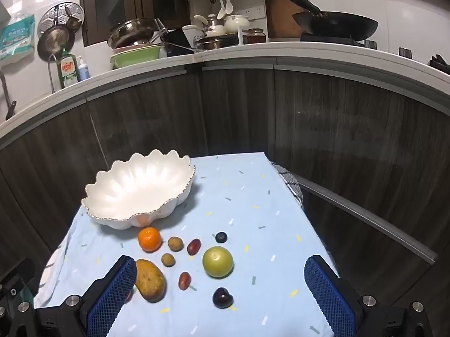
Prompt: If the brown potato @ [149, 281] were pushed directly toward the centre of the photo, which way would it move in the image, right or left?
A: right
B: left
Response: A

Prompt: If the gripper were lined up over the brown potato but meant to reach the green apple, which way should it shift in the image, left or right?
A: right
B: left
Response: A

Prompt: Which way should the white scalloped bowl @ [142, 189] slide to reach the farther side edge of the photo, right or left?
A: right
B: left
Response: A

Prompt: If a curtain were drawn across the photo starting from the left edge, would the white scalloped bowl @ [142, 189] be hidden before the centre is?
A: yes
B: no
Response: A

